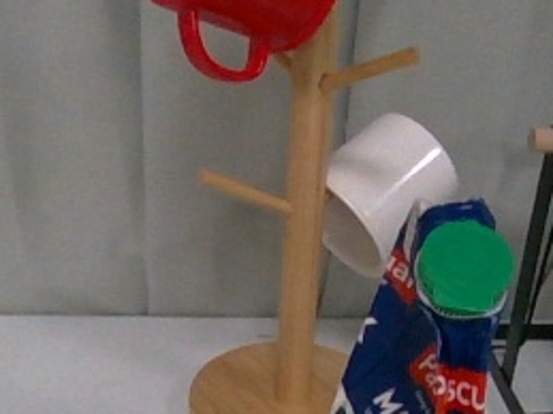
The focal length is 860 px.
The green cap lies at roughly 280 millimetres from the camera.
The physical width of the green cap comes out to 31 millimetres.
